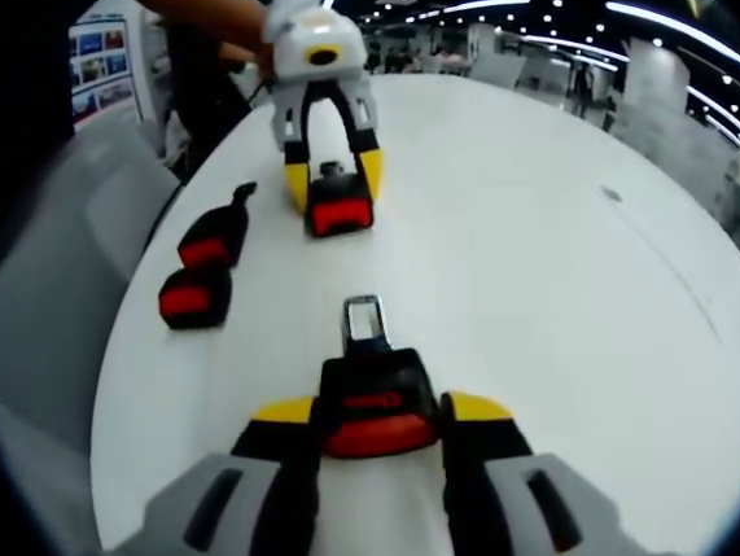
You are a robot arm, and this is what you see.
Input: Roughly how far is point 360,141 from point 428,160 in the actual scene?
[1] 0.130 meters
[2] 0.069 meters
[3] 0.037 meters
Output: 1
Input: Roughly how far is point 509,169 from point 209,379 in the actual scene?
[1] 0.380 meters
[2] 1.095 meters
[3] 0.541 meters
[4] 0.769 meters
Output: 1
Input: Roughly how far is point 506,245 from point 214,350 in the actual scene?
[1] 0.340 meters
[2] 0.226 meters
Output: 2
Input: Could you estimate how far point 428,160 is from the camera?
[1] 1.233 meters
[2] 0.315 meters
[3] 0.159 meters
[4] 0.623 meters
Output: 2
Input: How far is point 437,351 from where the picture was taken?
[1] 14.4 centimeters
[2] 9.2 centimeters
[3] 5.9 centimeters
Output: 1
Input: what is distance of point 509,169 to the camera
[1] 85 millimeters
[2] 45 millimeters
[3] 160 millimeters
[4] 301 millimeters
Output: 4
